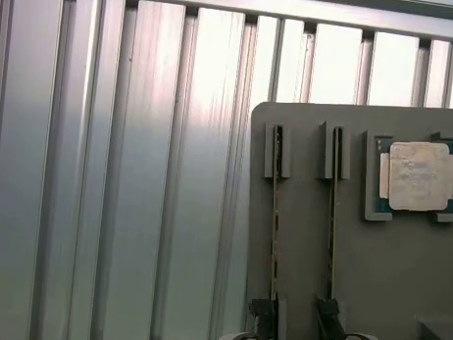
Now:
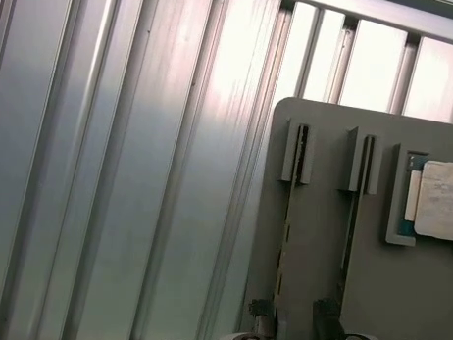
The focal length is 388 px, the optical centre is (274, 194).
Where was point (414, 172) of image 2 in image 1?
[383, 155]
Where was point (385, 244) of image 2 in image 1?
[366, 221]
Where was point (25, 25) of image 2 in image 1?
[21, 68]
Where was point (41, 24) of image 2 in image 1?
[34, 65]
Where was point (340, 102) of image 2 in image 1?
[310, 99]
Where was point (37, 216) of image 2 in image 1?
[53, 236]
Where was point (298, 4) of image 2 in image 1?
[261, 17]
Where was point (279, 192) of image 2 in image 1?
[265, 187]
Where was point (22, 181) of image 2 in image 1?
[35, 207]
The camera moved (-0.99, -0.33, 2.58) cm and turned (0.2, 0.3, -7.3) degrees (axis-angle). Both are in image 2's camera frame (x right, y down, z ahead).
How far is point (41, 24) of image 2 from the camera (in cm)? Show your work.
In image 1: (34, 65)
Lens distortion: small
Without the rotation = (34, 65) rotated by (-0.2, -0.3, 7.3) degrees = (50, 36)
Shift in y = 36 - 24 = 12 px
Pixels from centre = 36 - 194 = -158 px
Depth = (focal length · move down - pixels from centre · move ahead) / shift = (388 · (-0.33) - (-158) · 2.58) / 12 = (-128.04 - (-407.64)) / 12 = 279.6 / 12 = 23.3 cm
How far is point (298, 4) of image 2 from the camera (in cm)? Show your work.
In image 1: (261, 17)
Lens distortion: small
Without the rotation = (261, 17) rotated by (-0.2, -0.3, 7.3) degrees = (281, 18)
Shift in x = 281 - 298 = -17 px
Pixels from centre = 281 - 274 = 7 px
Depth = (focal length · move right - pixels from centre · move ahead) / shift = (388 · (-0.99) - 7 · 2.58) / (-17) = (-384.12 - 18.06) / (-17) = -402.18 / (-17) = 23.7 cm
